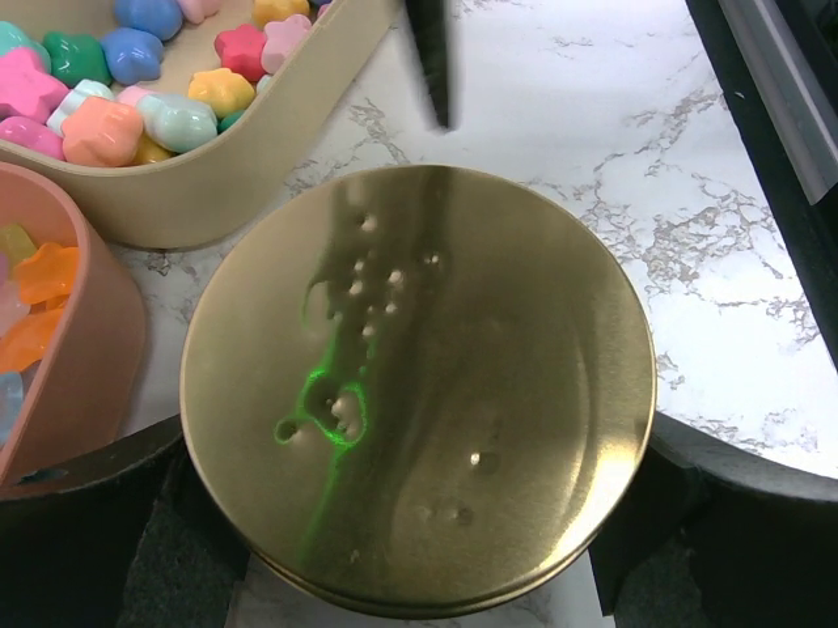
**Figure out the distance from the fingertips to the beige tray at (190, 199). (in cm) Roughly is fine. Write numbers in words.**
nine centimetres

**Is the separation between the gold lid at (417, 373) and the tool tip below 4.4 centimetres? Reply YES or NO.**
NO

